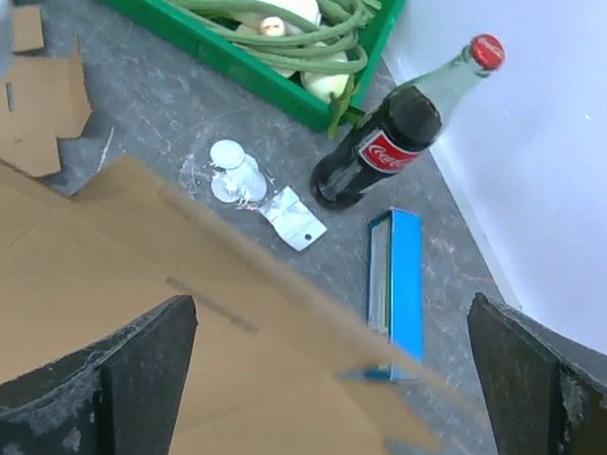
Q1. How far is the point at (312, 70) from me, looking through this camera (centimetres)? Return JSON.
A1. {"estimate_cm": 56.0}

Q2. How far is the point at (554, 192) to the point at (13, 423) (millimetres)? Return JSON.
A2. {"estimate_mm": 626}

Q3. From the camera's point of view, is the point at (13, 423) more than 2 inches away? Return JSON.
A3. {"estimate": true}

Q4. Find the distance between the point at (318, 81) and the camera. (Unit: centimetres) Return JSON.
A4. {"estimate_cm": 57.2}

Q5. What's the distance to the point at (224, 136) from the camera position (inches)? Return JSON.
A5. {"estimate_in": 23.1}

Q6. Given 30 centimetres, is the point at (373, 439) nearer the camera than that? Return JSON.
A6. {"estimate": false}

